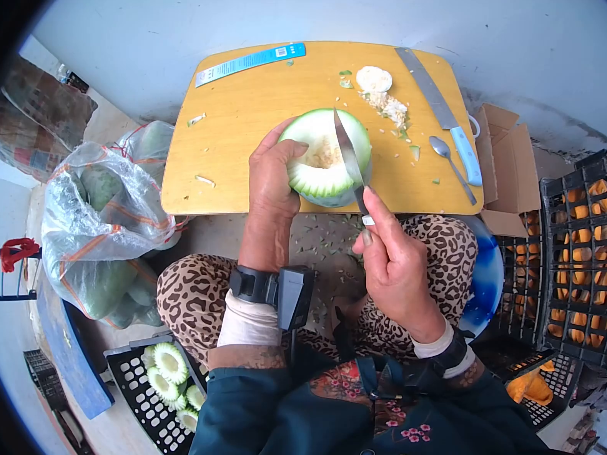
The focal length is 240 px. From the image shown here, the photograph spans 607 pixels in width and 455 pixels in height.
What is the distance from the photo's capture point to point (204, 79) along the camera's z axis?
412 millimetres

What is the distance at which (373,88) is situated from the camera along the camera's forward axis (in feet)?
1.20

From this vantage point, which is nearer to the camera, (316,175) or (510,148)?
(316,175)

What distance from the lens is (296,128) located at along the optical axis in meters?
0.27

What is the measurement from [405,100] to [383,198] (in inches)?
8.23

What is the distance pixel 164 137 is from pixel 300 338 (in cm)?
59.0

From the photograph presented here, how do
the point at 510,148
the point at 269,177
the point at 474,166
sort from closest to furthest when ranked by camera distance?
1. the point at 269,177
2. the point at 474,166
3. the point at 510,148

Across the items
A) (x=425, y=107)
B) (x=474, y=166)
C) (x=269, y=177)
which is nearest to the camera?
(x=269, y=177)

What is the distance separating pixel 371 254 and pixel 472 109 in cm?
69.5

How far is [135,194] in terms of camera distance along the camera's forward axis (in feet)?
1.46

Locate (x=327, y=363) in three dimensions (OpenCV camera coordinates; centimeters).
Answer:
(3.3, 21.6, 32.9)

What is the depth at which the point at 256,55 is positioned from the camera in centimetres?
40.9

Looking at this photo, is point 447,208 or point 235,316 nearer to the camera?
point 235,316

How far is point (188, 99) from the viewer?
1.352ft

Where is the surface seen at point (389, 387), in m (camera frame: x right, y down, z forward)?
(0.098, 0.194, 0.224)

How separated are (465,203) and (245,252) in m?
0.35

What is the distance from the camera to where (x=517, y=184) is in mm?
432

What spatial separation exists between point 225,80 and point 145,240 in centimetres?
36.6

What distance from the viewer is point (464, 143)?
331 mm

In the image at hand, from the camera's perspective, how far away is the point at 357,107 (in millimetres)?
374

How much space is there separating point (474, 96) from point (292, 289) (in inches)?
29.22

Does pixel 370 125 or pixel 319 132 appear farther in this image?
pixel 370 125

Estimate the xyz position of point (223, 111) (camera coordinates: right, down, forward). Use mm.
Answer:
(-159, -222, 398)
